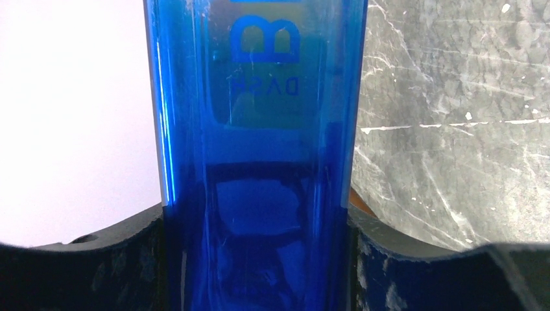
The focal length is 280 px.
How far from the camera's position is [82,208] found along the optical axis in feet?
1.868

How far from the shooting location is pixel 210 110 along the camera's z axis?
9.9 centimetres

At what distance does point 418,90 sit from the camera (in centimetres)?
37.7

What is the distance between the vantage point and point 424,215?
1.228ft

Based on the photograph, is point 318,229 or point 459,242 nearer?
point 318,229

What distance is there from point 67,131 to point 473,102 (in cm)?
67.8

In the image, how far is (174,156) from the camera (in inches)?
3.99

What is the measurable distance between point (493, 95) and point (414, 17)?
6.17 inches

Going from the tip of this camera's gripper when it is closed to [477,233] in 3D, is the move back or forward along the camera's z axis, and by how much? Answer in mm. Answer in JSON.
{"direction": "forward", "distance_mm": 166}

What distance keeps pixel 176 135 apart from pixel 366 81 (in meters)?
0.426

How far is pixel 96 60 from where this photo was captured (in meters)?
0.558

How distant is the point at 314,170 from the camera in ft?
0.347

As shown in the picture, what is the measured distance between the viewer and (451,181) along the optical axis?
341 millimetres

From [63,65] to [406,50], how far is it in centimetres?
61.6

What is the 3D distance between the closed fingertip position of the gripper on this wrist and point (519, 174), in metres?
0.284

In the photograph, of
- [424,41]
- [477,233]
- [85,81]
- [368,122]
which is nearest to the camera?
[477,233]

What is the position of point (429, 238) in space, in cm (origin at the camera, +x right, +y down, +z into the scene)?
(20.6, 10.8, 36.8)

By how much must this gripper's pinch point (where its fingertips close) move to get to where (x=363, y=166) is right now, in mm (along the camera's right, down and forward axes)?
(158, -2, 328)

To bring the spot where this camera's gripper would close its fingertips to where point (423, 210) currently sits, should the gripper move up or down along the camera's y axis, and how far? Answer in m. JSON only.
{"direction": "down", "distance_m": 0.054}

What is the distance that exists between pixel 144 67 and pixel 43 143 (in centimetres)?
24.5

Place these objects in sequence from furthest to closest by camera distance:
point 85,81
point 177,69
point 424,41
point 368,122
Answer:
point 85,81 → point 368,122 → point 424,41 → point 177,69

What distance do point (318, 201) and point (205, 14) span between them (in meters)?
0.077

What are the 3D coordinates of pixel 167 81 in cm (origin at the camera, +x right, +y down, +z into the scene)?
(-3.7, -2.6, 9.6)

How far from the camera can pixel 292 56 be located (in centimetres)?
9.6

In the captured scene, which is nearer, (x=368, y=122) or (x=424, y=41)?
(x=424, y=41)

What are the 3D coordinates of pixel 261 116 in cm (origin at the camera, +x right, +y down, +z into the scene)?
(-0.5, -1.4, 10.0)

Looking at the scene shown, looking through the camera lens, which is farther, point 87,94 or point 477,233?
point 87,94
